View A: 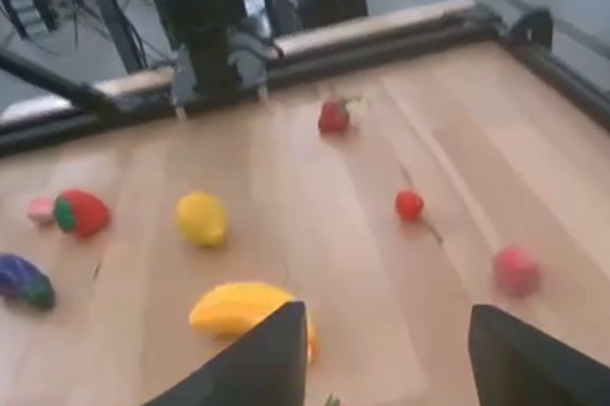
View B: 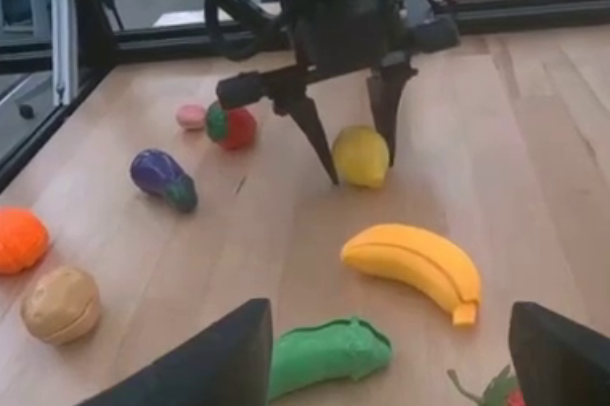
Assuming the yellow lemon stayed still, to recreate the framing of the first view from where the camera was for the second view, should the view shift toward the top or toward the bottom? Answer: toward the top
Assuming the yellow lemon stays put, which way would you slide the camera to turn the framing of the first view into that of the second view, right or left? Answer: left
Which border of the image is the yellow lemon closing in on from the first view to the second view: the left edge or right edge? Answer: right edge
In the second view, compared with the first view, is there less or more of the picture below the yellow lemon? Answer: more
